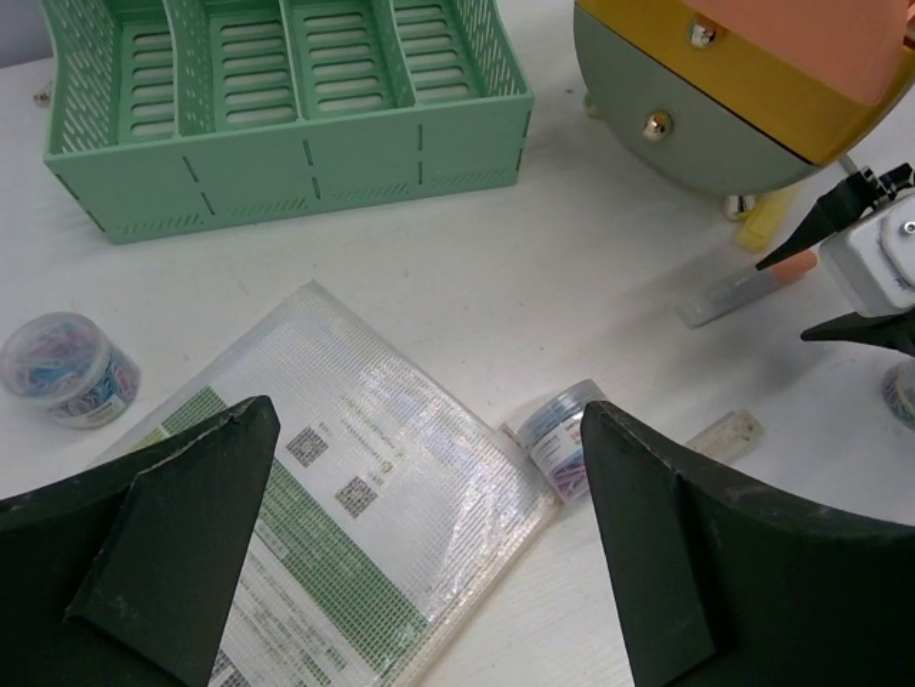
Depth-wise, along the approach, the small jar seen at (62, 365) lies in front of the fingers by 0.12 meters.
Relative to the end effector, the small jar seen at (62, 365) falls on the left.
